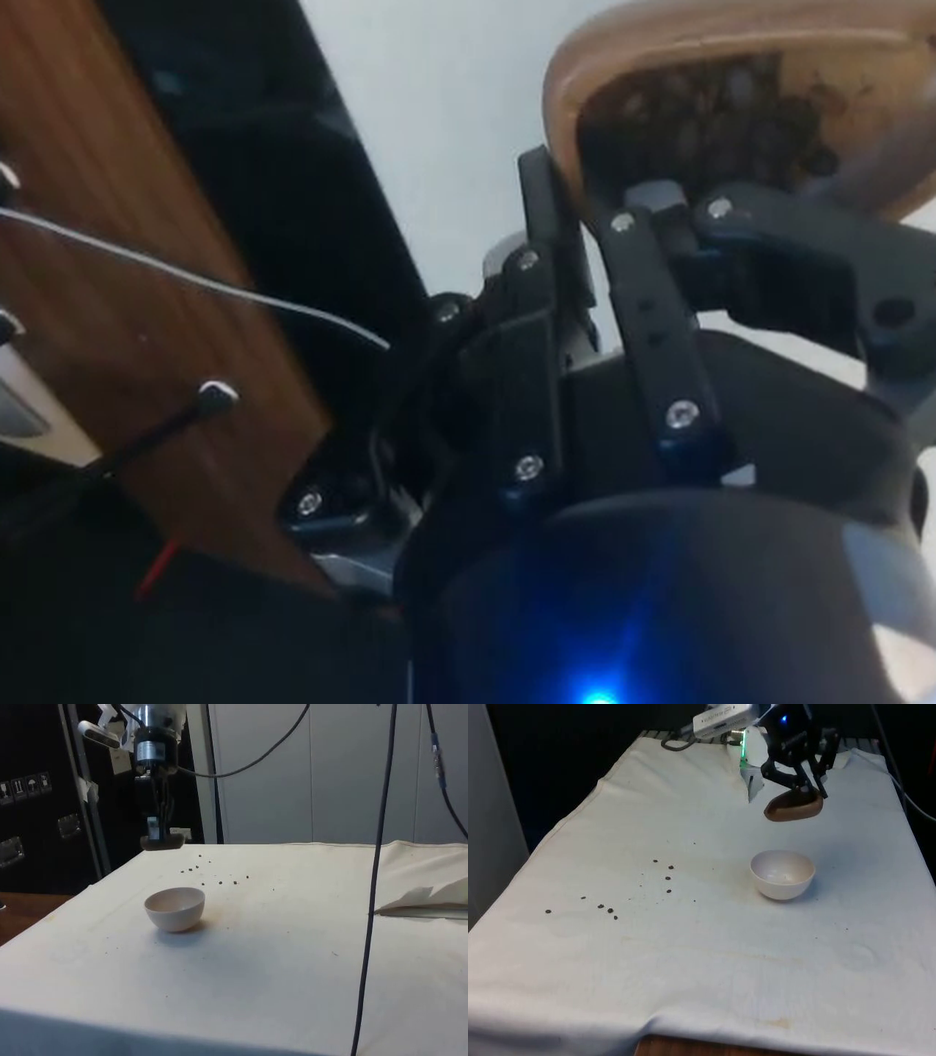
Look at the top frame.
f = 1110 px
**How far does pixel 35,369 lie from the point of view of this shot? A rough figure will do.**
Roughly 116cm from the viewpoint.

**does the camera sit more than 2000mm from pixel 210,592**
no

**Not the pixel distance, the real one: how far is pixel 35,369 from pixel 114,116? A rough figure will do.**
Roughly 51cm.

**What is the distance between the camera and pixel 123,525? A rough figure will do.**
I'd say 140cm.

